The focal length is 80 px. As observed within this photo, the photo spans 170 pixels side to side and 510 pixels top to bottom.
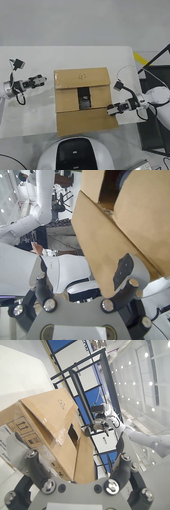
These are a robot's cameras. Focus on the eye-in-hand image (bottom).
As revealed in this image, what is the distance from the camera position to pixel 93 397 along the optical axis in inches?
117.78

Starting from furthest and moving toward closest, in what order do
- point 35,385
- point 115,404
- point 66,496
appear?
point 115,404 > point 35,385 > point 66,496

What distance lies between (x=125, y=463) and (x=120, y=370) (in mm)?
7133

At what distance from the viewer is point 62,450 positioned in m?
0.224

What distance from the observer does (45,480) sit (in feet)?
0.192

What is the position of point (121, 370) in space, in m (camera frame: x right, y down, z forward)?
(2.439, -3.622, 5.731)

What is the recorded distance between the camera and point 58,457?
0.641 feet

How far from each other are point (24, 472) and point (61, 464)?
140mm

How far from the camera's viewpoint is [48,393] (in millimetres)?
241

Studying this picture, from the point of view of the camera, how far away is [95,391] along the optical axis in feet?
9.522

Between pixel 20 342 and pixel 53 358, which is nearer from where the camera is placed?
pixel 20 342

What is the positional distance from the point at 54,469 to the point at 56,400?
0.650ft

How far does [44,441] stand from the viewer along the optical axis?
0.561 feet

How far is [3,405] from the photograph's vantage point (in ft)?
0.837

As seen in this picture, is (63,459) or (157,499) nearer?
(63,459)

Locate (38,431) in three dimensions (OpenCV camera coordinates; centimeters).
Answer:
(-9.3, 1.2, 16.2)

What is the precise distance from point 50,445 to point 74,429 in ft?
0.635

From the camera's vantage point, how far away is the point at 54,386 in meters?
1.195

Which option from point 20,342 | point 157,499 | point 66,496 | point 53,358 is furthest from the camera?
point 53,358

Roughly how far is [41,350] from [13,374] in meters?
2.547

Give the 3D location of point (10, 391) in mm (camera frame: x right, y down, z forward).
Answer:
(-279, -126, 296)

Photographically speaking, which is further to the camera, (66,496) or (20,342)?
(20,342)

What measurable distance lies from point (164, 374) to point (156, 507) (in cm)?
590.9
